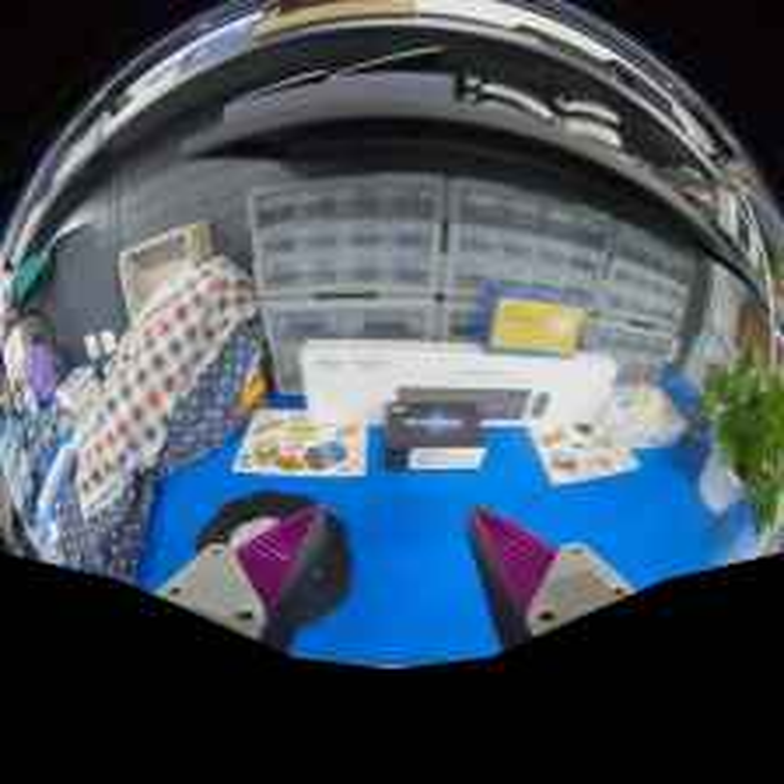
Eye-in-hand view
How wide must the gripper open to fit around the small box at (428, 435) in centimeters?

It measures about 9.7 cm.

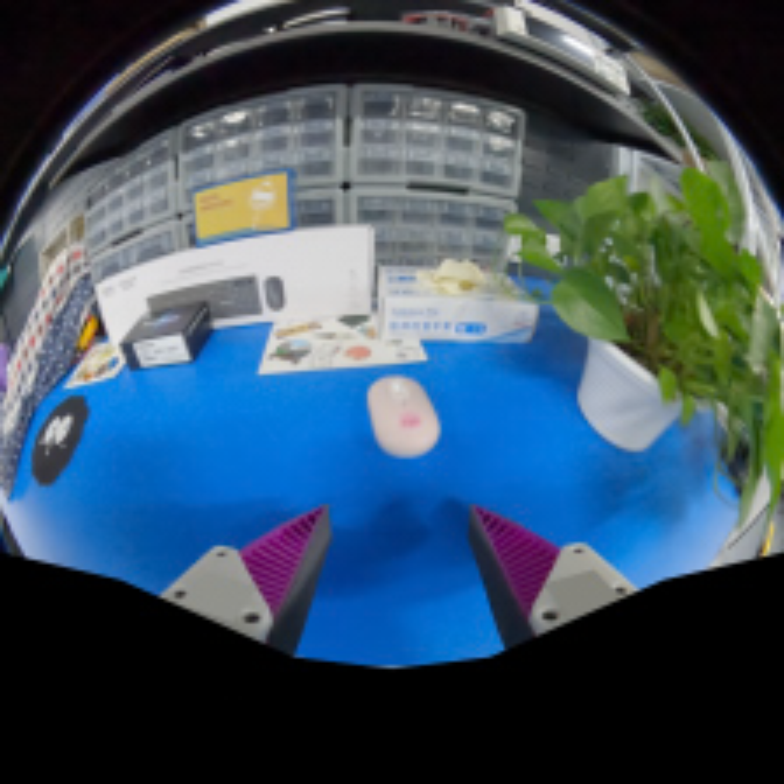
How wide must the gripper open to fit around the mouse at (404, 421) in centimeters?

It measures about 5.7 cm.

